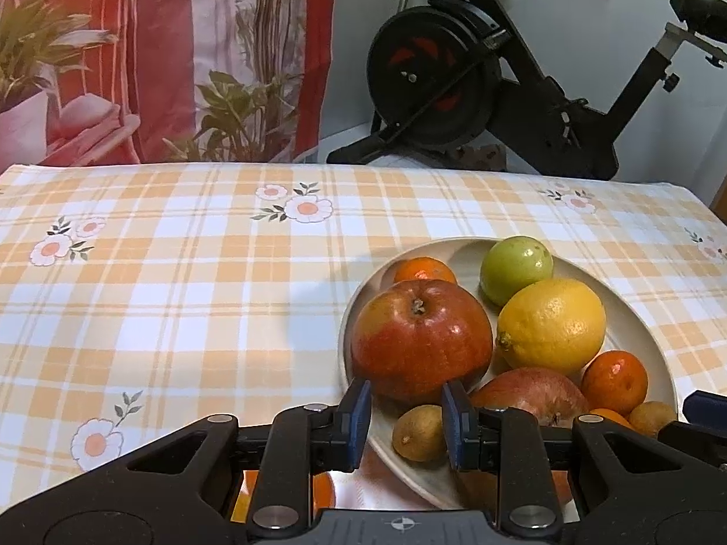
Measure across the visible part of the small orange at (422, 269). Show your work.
Real span ≈ 3.2 cm
Opposite edges: (395, 269), (451, 270)
Span in pixels = √((451 - 395)² + (270 - 269)²) = 56 px
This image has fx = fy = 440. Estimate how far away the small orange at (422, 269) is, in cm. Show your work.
Distance from the camera = focal length × real span / span in pixels = 440 × 3.2 / 56 = 25.1 cm
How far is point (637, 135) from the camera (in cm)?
119.5
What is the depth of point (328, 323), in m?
0.25
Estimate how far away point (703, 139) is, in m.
1.06
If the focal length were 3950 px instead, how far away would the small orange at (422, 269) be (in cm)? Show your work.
Distance from the camera = focal length × real span / span in pixels = 3950 × 3.2 / 56 = 225.7 cm
